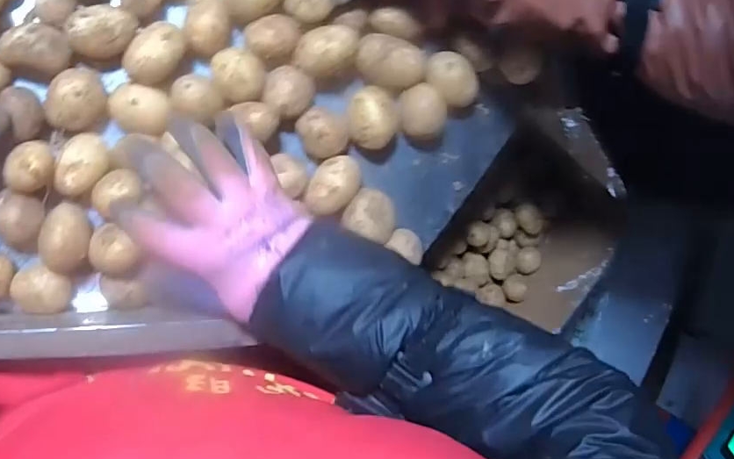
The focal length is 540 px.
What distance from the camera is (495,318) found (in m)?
0.339

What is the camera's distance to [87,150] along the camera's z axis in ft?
1.199

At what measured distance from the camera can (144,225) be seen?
365 mm

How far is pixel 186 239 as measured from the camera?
1.172 feet

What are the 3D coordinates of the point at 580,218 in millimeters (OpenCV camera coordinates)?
(368, -23, 873)

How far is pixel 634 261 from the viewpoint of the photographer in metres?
1.015

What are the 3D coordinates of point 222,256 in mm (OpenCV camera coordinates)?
(-97, 18, 354)

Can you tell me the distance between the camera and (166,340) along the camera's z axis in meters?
0.393

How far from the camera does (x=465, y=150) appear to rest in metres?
0.525

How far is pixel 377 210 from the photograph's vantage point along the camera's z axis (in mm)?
468

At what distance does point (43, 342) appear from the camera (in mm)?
358

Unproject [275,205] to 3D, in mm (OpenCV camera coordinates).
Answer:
(-63, -17, 370)
